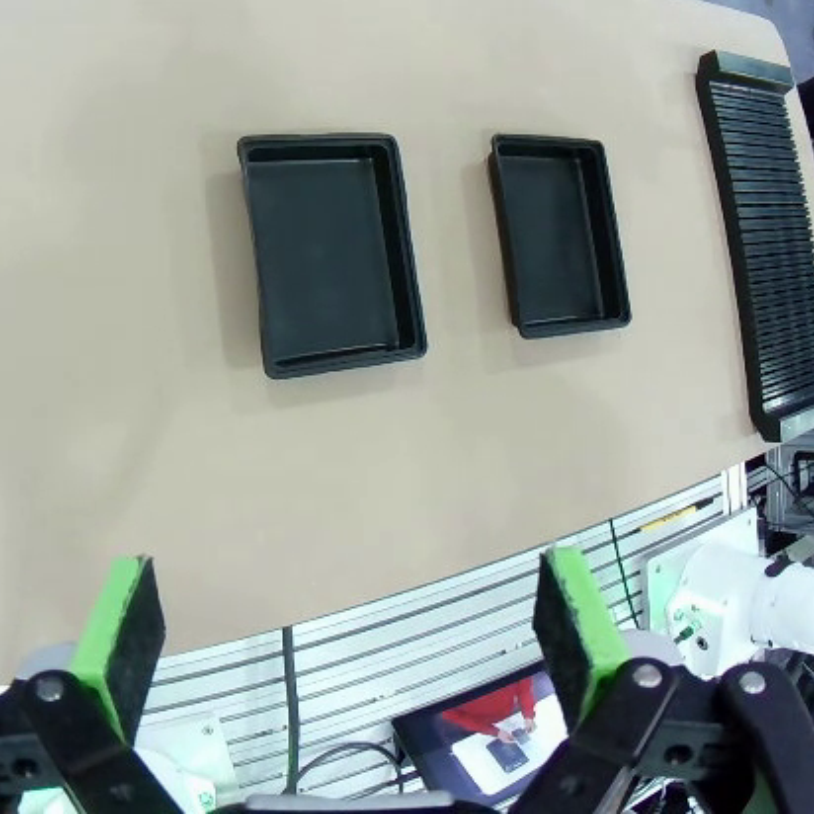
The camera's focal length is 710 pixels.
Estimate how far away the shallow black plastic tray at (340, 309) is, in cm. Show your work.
Real size ≈ 18.9 cm
Opposite edges: (319, 136), (346, 368)
Size in pixels = √((346 - 319)² + (368 - 136)²) = 234 px
Distance = focal length × real size / size in pixels = 710 × 18.9 / 234 = 57.3 cm
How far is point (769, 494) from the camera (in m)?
1.88
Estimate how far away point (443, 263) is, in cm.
62.6
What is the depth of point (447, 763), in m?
0.69
